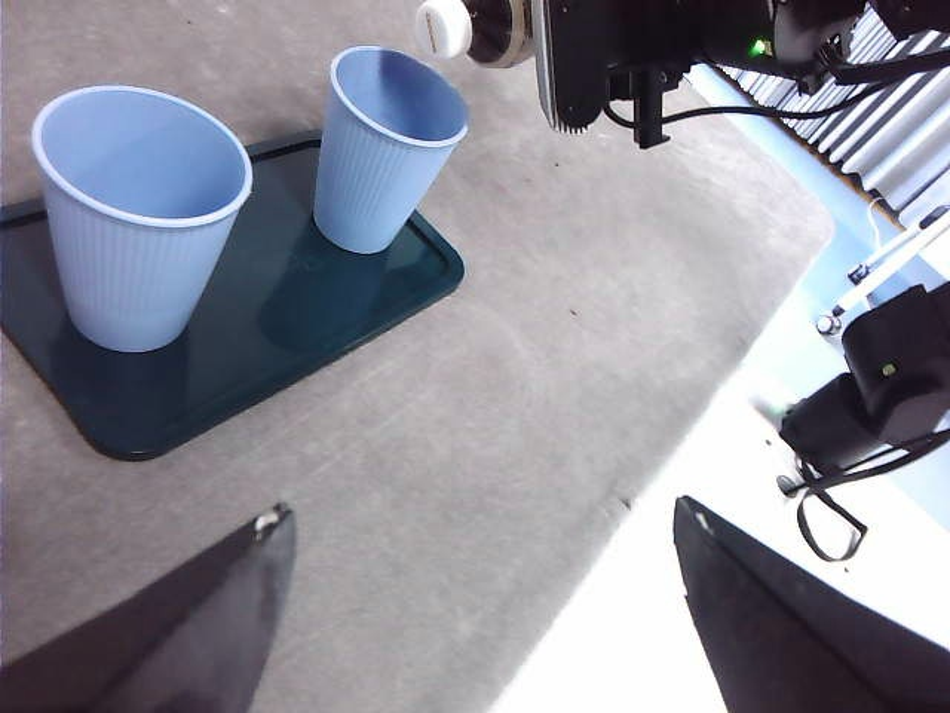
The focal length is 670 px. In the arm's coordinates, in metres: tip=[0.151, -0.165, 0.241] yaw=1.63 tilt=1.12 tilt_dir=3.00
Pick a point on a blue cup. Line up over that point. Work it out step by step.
Blue cup: pixel (388, 155)
Spot straight below the gripper: below the image
Error right in the image: about -0.015 m
Error up in the image: about 0.280 m
Image right, in the arm's axes = (cos(yaw), sin(yaw)) = (cos(1.63), sin(1.63)) = (-0.059, 0.998)
Image up, in the arm's axes = (-sin(yaw), cos(yaw)) = (-0.998, -0.059)
Move = error right * image right + error up * image up = -0.015 * (-0.059, 0.998) + 0.280 * (-0.998, -0.059) = (-0.279, -0.031) m
Goal = tip + move = (0.151, -0.165) + (-0.279, -0.031) = (-0.128, -0.196) m
Length of the move = sqrt((-0.279)^2 + (-0.031)^2) = 0.281 m
Already lined up (within 0.02 m)? 0.281 >= 0.02, so no
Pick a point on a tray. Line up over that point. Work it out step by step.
Tray: pixel (291, 300)
Spot straight below the gripper: below the image
Error right in the image: about -0.047 m
Error up in the image: about 0.241 m
Image right, in the arm's axes = (cos(yaw), sin(yaw)) = (cos(1.63), sin(1.63)) = (-0.059, 0.998)
Image up, in the arm's axes = (-sin(yaw), cos(yaw)) = (-0.998, -0.059)
Move = error right * image right + error up * image up = -0.047 * (-0.059, 0.998) + 0.241 * (-0.998, -0.059) = (-0.238, -0.061) m
Goal = tip + move = (0.151, -0.165) + (-0.238, -0.061) = (-0.087, -0.226) m
Length of the move = sqrt((-0.238)^2 + (-0.061)^2) = 0.246 m
Already lined up (within 0.02 m)? 0.246 >= 0.02, so no
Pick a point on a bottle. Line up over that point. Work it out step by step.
Bottle: pixel (490, 30)
Spot straight below the gripper: below the image
Error right in the image: about 0.023 m
Error up in the image: about 0.345 m
Image right, in the arm's axes = (cos(yaw), sin(yaw)) = (cos(1.63), sin(1.63)) = (-0.059, 0.998)
Image up, in the arm's axes = (-sin(yaw), cos(yaw)) = (-0.998, -0.059)
Move = error right * image right + error up * image up = 0.023 * (-0.059, 0.998) + 0.345 * (-0.998, -0.059) = (-0.346, 0.003) m
Goal = tip + move = (0.151, -0.165) + (-0.346, 0.003) = (-0.195, -0.162) m
Length of the move = sqrt((-0.346)^2 + 0.003^2) = 0.346 m
Already lined up (within 0.02 m)? 0.346 >= 0.02, so no
